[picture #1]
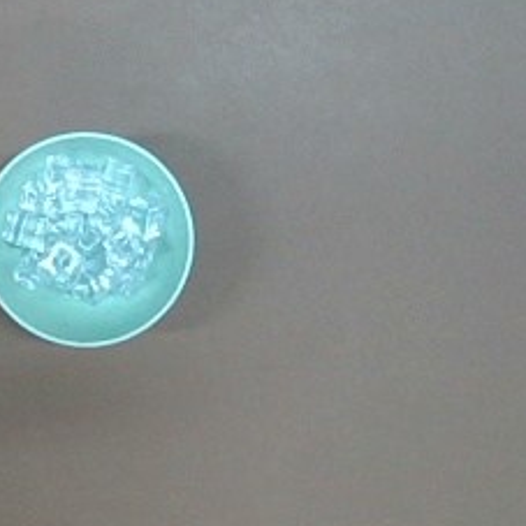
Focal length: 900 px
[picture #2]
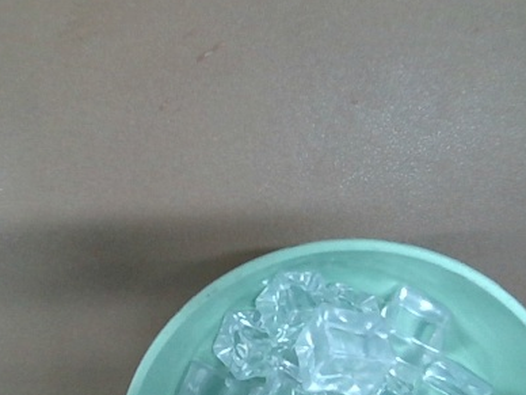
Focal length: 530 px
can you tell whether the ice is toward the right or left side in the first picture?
Left.
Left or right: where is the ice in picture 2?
Right.
